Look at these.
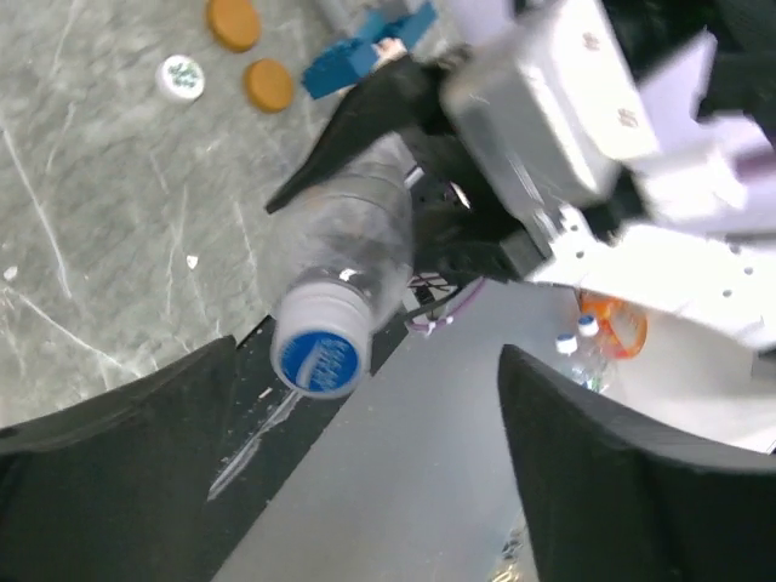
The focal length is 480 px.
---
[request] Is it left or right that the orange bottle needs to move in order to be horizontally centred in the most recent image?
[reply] left
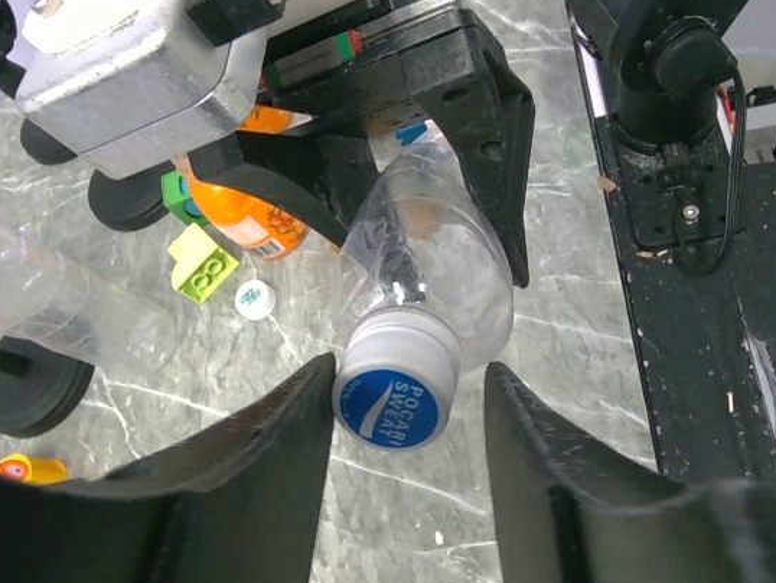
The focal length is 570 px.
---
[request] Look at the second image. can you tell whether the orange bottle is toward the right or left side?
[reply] left
